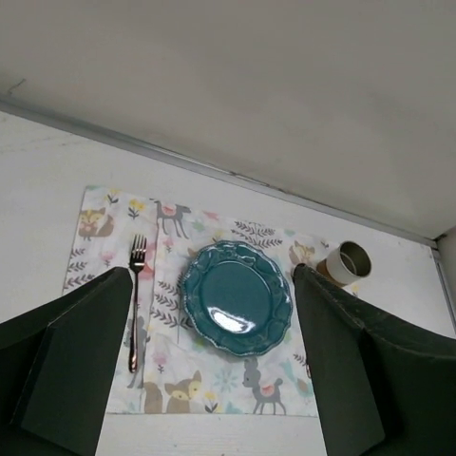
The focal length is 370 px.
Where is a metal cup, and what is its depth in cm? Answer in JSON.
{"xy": [348, 263], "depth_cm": 73.3}
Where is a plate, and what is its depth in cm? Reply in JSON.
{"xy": [236, 290], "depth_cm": 64.6}
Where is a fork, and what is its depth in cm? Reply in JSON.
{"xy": [139, 249], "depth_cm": 60.9}
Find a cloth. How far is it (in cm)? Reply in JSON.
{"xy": [185, 375], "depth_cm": 54.5}
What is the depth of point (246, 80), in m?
0.613
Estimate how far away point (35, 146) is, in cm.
62.5
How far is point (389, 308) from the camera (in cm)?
78.6
